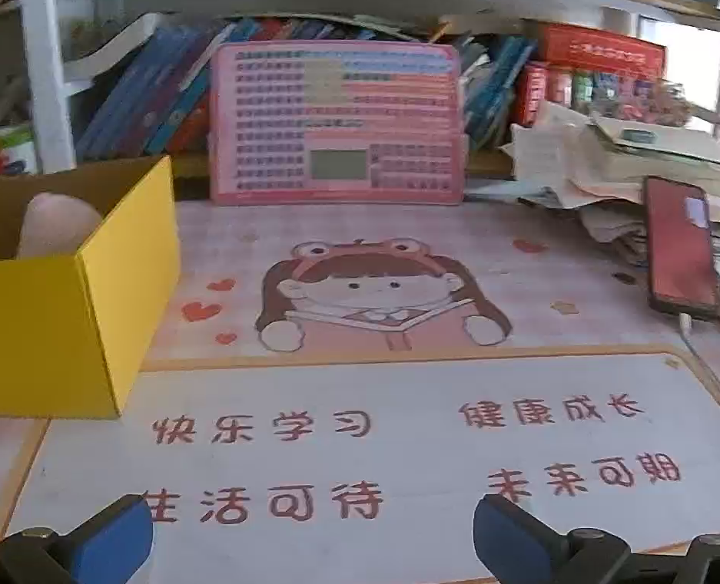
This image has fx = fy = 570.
Input: Looking at this photo, what's the depth of pixel 692,191?
[1] 45 in
[2] 21 in
[3] 31 in
[4] 15 in
Output: 2
Input: What is the depth value of the pink desk mat seen at 406,392?
[1] 30 in
[2] 15 in
Output: 2
Input: Less than 14 in from the camera: is that where the red phone seen at 678,246 is?
[1] Yes
[2] No
Output: 2
Input: What's the range from the camera to pixel 476,483?
[1] 48 in
[2] 12 in
[3] 24 in
[4] 97 in
Output: 2
Input: closest to cam between pixel 74,510 and pixel 12,173?
[1] pixel 12,173
[2] pixel 74,510
Output: 2
